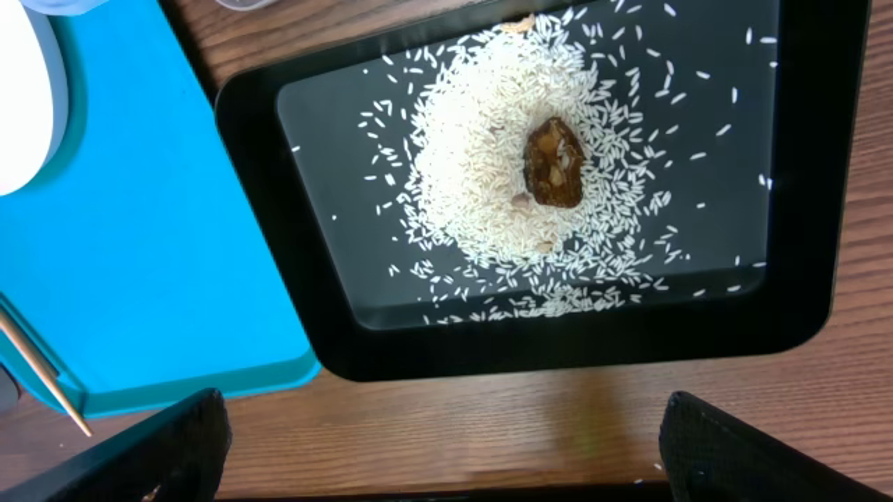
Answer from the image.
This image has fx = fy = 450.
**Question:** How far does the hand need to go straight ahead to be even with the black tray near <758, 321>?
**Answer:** 13.3 cm.

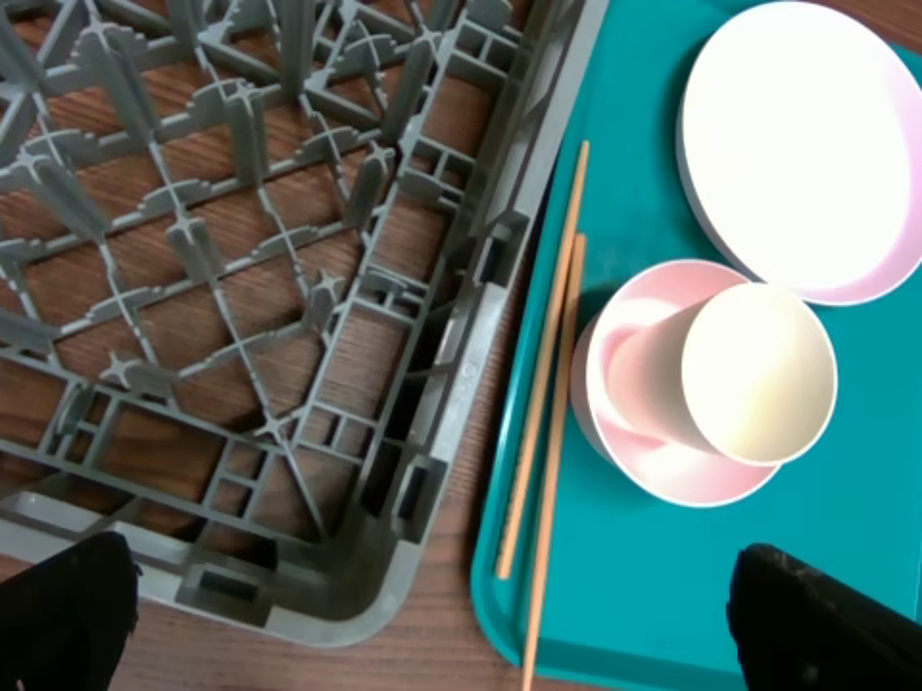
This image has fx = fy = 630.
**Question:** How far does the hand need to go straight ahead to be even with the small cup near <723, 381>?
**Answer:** 15.7 cm.

